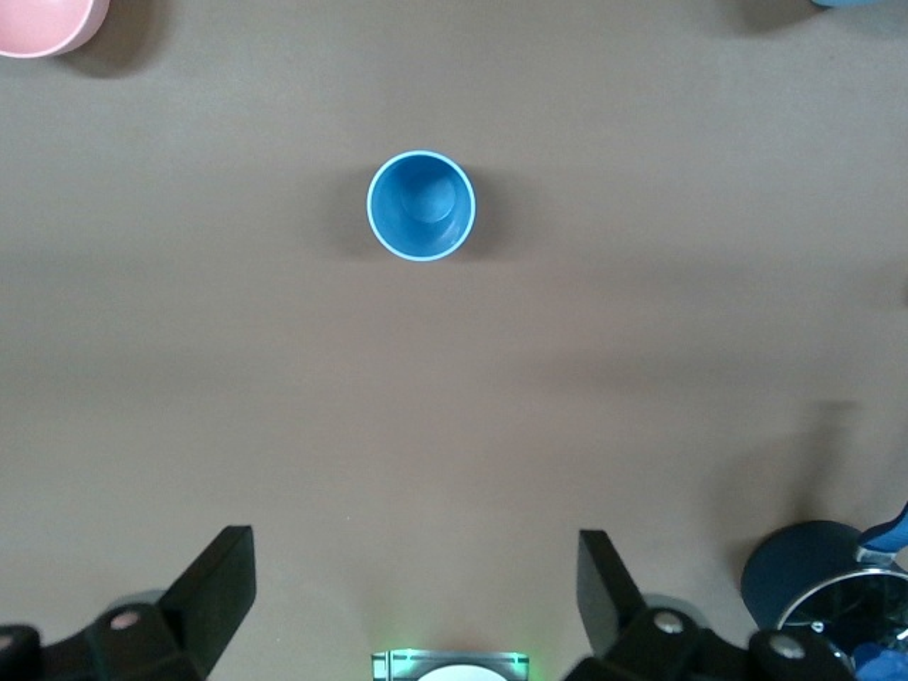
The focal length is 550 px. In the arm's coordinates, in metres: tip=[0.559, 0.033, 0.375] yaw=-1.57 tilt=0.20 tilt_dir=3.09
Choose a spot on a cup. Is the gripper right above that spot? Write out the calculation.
Cup: pixel (420, 202)
Going straight down, the gripper lands at: (446, 283)
Gap right in the picture ≈ -0.022 m
Gap up in the picture ≈ 0.077 m
Picture right, in the arm's axes = (cos(yaw), sin(yaw)) = (cos(-1.57), sin(-1.57)) = (0.001, -1.000)
Picture up, in the arm's axes = (-sin(yaw), cos(yaw)) = (1.000, 0.001)
Move = gap right × picture right + gap up × picture up = -0.022 × (0.001, -1.000) + 0.077 × (1.000, 0.001) = (0.077, 0.022) m
New position = tip + move = (0.559, 0.033) + (0.077, 0.022) = (0.636, 0.055) m
Distance to move = √(0.077² + 0.022²) = 0.080 m
Lined up (within 0.02 m)? 0.080 ≥ 0.02, so no
